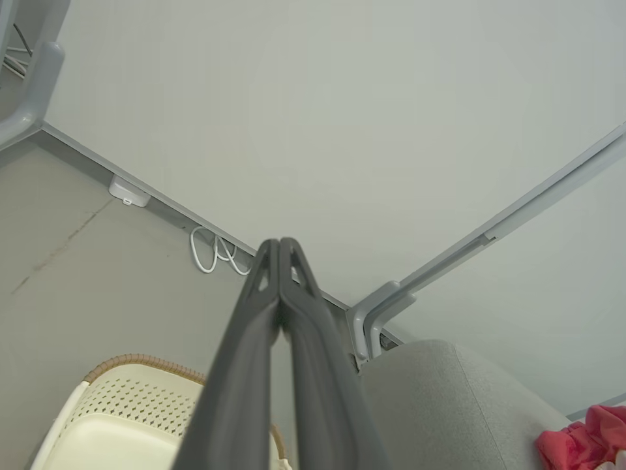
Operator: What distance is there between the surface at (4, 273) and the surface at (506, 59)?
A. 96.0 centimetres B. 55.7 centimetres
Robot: A
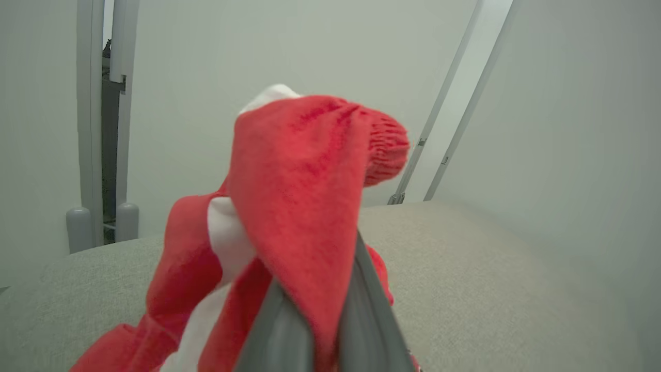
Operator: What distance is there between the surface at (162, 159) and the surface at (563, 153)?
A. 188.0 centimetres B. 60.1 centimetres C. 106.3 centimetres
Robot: C
